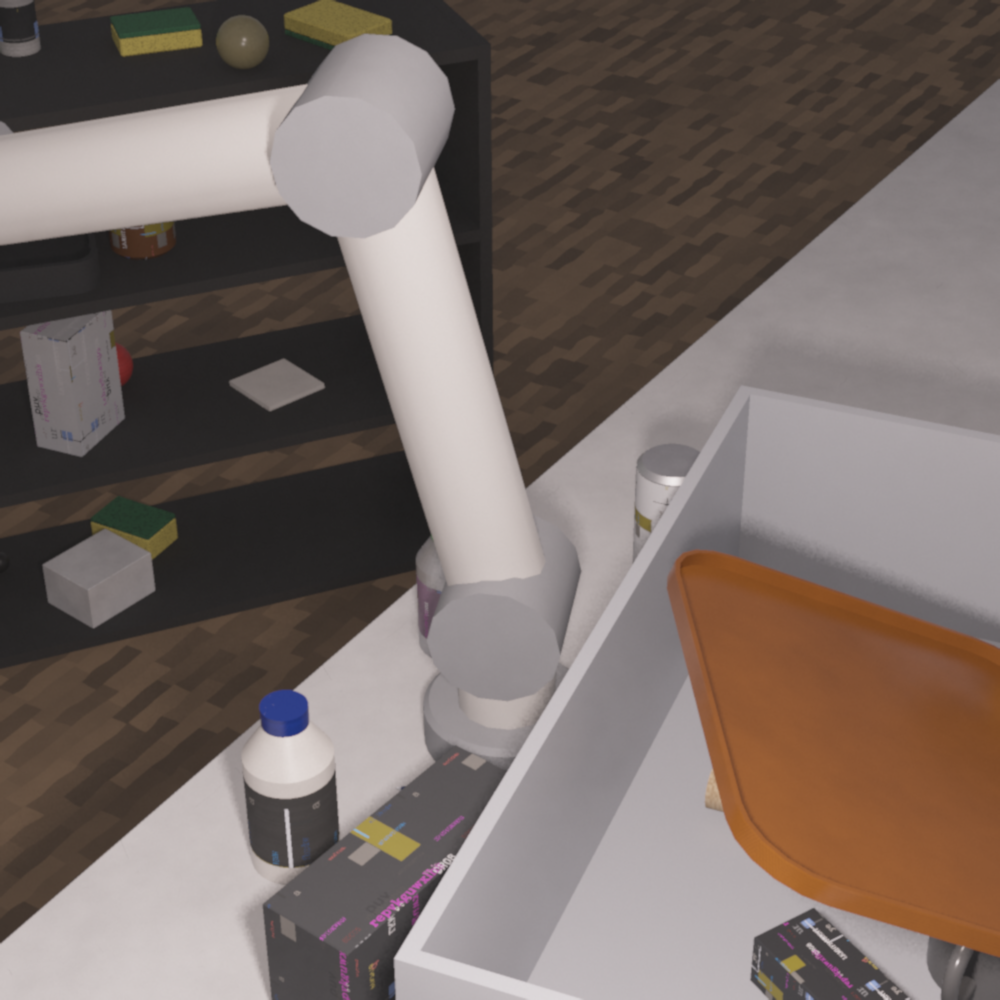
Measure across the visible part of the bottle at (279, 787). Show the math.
True size: about 5.6 cm
Edges: (245, 790), (336, 782)
Size in the image = sqrt((336 - 245)^2 + (790 - 782)^2) = 91 px
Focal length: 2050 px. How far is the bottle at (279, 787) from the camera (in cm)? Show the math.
Depth = focal length * true size / size in the image = 2050 * 5.6 / 91 = 126.2 cm
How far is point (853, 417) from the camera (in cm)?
144.3
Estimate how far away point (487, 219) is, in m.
2.408
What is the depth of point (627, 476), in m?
1.688
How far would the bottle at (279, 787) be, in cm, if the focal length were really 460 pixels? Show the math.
Depth = focal length * true size / size in the image = 460 * 5.6 / 91 = 28.3 cm
